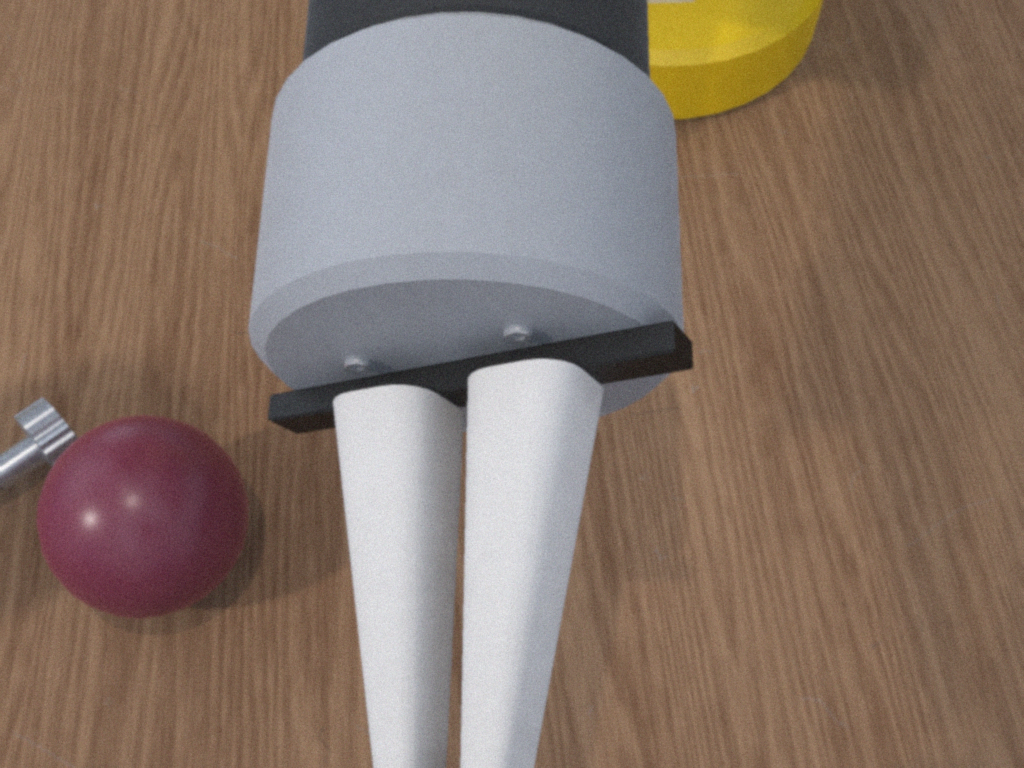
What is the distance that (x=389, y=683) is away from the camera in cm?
19.5

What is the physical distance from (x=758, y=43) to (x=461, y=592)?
0.233m

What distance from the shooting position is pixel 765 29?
16.82 inches

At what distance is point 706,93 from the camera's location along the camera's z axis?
1.431 feet

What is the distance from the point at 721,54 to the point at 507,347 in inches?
10.03

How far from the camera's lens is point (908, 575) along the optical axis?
34.9cm

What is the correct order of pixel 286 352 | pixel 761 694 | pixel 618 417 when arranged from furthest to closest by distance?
pixel 618 417
pixel 761 694
pixel 286 352

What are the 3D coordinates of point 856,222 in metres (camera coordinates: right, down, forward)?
(0.127, -0.060, 0.424)

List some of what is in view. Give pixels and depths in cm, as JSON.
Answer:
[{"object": "ball", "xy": [142, 516], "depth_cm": 29.6}]

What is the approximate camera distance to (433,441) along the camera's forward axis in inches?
8.33

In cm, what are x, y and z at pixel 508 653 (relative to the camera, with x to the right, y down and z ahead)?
(-0.1, 4.4, 18.7)

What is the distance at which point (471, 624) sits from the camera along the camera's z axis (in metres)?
0.191

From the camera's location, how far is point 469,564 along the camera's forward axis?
0.195 m

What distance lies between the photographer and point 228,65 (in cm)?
46.2

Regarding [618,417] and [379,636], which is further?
[618,417]

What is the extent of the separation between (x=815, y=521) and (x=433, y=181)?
21.6 centimetres

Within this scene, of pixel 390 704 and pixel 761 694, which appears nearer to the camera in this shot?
pixel 390 704

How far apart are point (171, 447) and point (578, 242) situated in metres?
0.162
